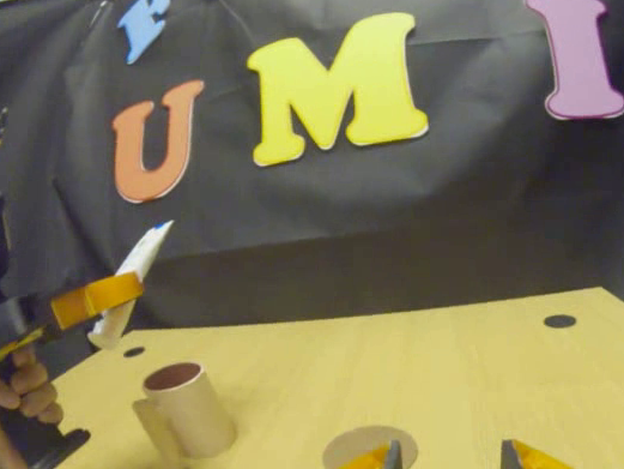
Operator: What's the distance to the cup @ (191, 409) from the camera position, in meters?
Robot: 0.372 m
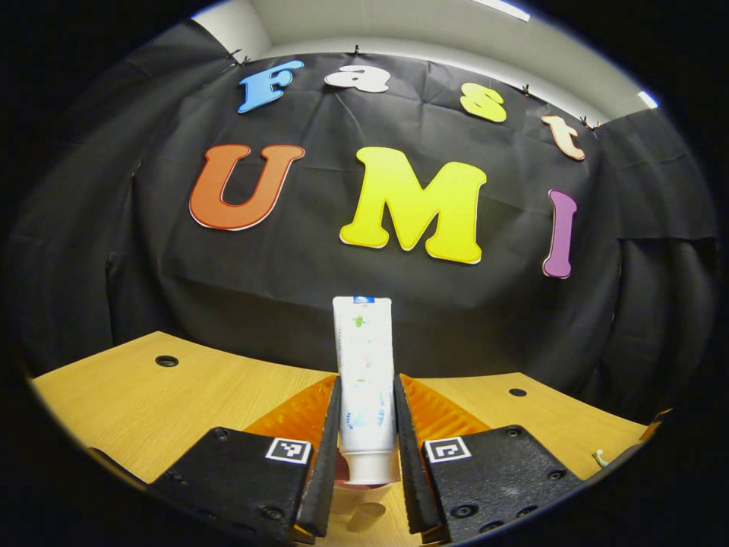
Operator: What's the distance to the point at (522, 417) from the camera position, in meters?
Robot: 0.327 m
